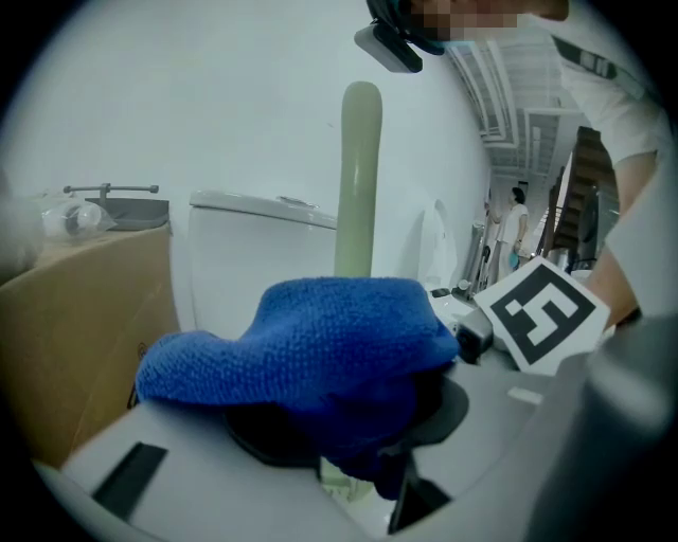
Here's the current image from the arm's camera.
Question: How far is the point at 391,210 away from the point at 267,239, in metres?
Answer: 0.623 m

Question: distance from camera to the point at 266,251, in metres?
Answer: 0.254 m

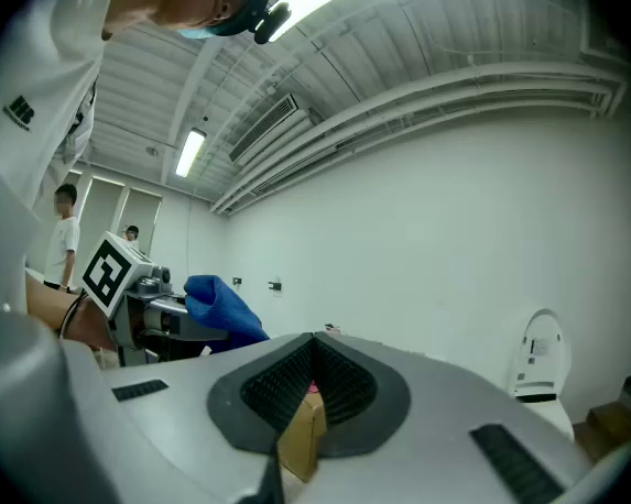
Question: How far is the cloth seen at 220,306 away from the point at 344,253, in metres?
Answer: 1.506 m

Question: distance from camera to the cloth seen at 220,306, in metres?
Answer: 0.139 m

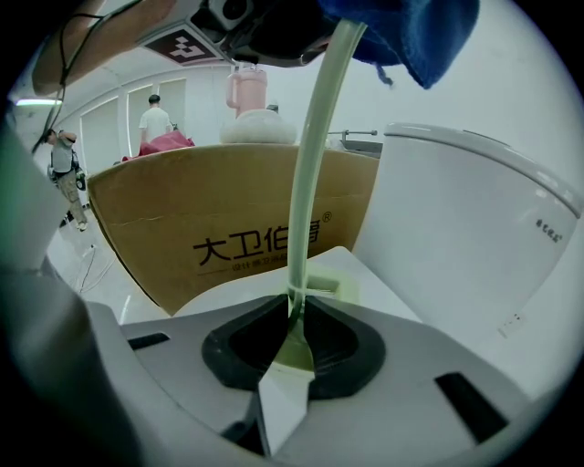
Question: How far is the point at 393,165 away from the point at 379,159, in metres?
Answer: 0.206 m

Question: distance from camera to the point at 263,192, in metres?
Answer: 0.303 m

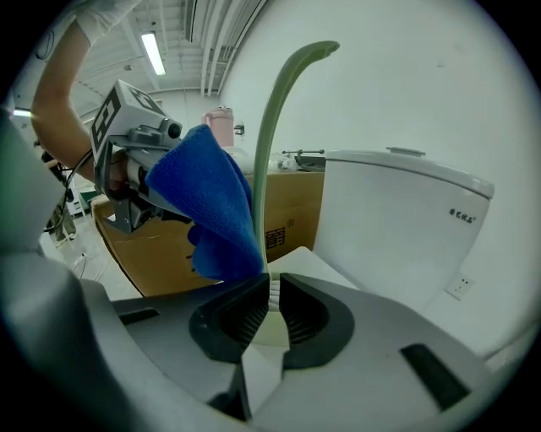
Question: How far is the point at 250,152 away from the point at 341,140, in metres?
Answer: 1.141 m

Question: distance from camera to the point at 336,272, in metres?
Answer: 0.295 m

